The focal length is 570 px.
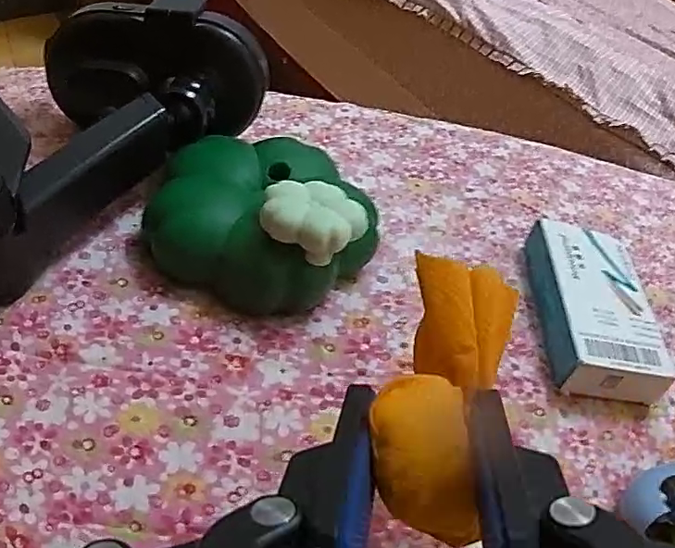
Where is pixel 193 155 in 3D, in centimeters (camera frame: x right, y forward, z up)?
(-5.9, 22.4, 4.7)

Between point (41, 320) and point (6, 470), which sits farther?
point (41, 320)

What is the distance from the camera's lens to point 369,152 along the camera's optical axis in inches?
11.88

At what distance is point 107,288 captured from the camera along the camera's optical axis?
0.196 m

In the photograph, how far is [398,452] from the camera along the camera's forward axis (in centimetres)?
10.4

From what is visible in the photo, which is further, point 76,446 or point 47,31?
point 47,31

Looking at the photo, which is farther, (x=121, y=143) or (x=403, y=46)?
(x=403, y=46)

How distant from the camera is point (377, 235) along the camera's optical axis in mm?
231

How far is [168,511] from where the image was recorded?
5.70 inches

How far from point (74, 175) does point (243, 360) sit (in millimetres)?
87

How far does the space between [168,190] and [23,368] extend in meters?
0.085

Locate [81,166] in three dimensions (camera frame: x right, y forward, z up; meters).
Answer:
(-0.092, 0.185, 0.037)

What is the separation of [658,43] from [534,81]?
0.586m

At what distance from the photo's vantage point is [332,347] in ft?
0.660

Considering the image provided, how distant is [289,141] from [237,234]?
0.226ft

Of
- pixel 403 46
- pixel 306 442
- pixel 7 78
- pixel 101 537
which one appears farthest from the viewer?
pixel 403 46

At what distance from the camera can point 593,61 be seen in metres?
0.827

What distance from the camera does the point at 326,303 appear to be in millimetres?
218

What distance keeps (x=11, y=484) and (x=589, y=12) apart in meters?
1.377

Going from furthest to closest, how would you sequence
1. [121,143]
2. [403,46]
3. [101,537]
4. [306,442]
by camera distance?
[403,46] > [121,143] > [306,442] > [101,537]

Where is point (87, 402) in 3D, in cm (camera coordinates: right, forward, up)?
(-7.9, 16.2, -3.9)

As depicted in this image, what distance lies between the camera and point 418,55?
98.5cm

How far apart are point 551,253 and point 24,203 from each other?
209 millimetres
